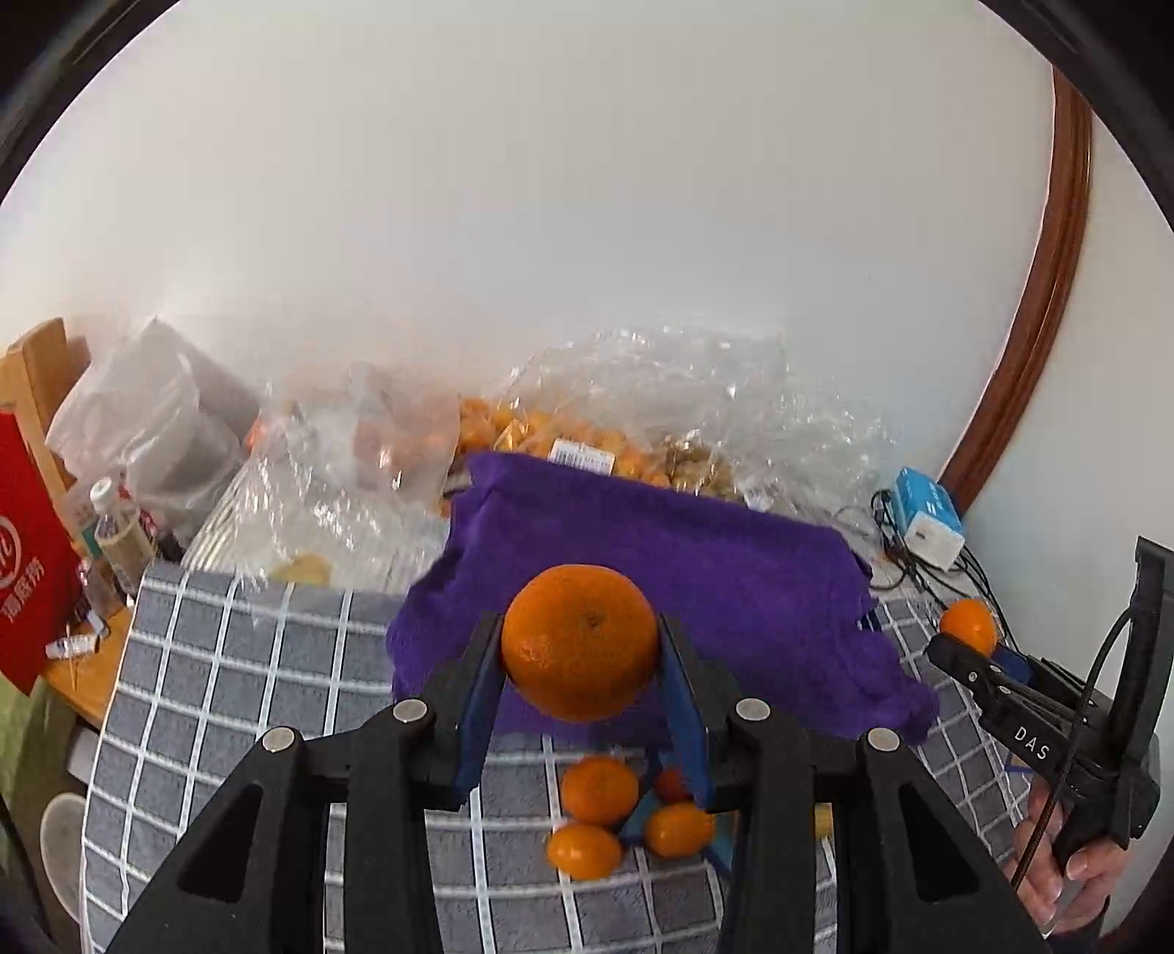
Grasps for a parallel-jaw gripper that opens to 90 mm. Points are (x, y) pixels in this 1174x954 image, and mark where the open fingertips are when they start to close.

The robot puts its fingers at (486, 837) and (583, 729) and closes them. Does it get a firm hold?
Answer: No

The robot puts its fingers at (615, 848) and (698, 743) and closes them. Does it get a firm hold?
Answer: No

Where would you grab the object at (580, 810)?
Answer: [[541, 878], [632, 765]]

